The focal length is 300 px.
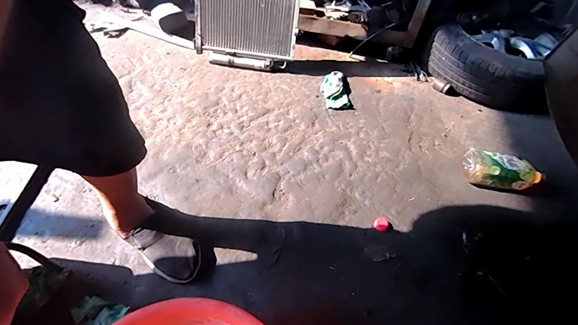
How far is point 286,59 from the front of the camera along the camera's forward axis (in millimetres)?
1140

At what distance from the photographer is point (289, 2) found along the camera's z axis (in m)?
1.053

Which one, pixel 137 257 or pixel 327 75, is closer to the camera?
pixel 137 257

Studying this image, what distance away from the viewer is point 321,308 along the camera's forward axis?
62.6cm

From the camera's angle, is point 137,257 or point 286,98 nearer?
point 137,257

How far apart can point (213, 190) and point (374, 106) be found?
0.638 metres

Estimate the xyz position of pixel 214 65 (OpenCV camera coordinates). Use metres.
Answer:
(-0.284, -0.371, 1.166)

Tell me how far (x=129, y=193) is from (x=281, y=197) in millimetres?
351

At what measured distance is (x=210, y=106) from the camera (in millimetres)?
1002

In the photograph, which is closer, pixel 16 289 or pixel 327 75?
pixel 16 289

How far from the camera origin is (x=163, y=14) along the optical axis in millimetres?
1297

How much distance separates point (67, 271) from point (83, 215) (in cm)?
13.7

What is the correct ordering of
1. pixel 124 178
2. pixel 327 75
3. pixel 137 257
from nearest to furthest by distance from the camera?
pixel 124 178, pixel 137 257, pixel 327 75

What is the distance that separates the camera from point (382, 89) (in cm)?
116.9

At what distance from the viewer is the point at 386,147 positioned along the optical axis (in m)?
0.941

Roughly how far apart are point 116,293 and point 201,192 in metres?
0.279

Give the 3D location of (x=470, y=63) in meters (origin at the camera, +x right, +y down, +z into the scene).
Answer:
(0.644, -0.352, 1.084)

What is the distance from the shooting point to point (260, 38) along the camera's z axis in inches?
43.83

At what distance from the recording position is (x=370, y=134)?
0.973 m

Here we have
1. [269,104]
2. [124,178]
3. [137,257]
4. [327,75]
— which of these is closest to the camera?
[124,178]

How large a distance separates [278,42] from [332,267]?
80.7 centimetres

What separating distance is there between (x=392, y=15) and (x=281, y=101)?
0.579 m

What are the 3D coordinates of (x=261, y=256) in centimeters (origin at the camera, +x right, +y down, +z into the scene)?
(-6.2, 21.1, 68.5)
